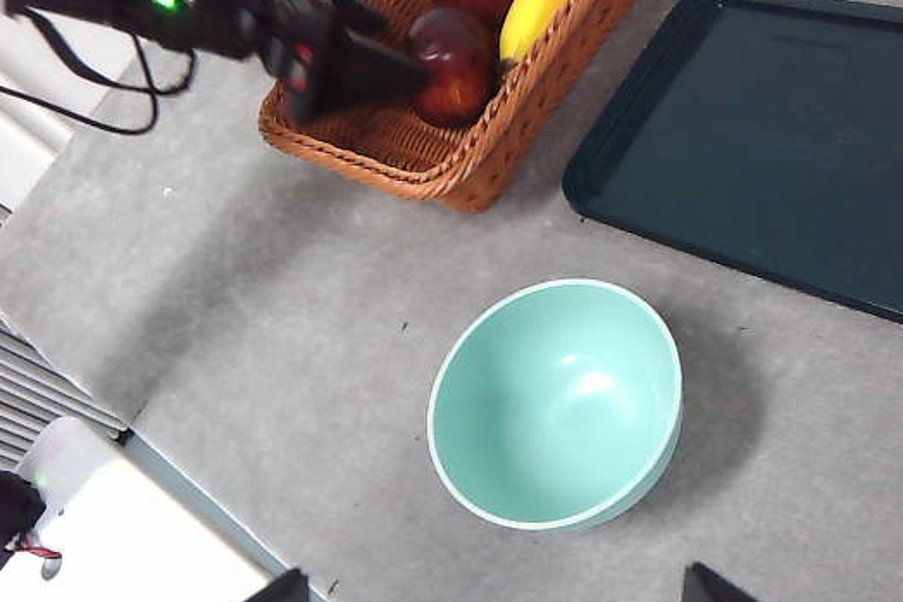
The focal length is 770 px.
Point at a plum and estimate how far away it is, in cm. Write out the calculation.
Location: (454, 71)
Edges: (423, 65), (495, 65)
Span in the image = 495 - 423 = 72 px
Real span ~ 4.3 cm
Depth = focal length * real span / span in the image = 770 * 4.3 / 72 = 46.0 cm
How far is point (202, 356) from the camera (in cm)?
53.9
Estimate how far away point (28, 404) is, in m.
1.520
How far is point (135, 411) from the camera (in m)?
0.546
